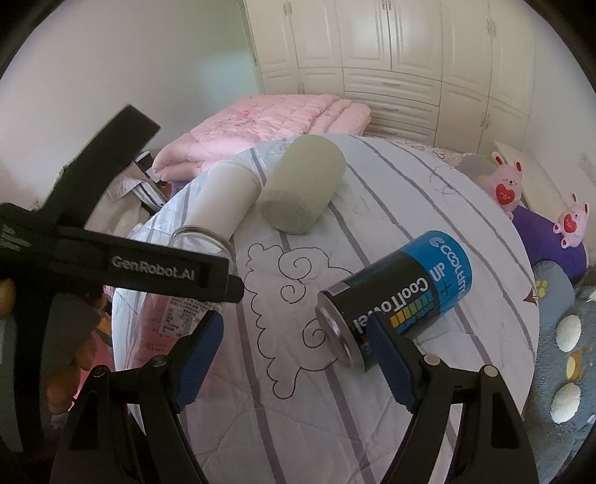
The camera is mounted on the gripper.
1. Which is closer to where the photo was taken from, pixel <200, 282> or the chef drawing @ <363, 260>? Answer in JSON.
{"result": null}
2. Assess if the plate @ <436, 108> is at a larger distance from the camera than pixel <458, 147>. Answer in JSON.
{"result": null}
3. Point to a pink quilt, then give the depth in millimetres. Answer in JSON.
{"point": [268, 123], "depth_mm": 967}
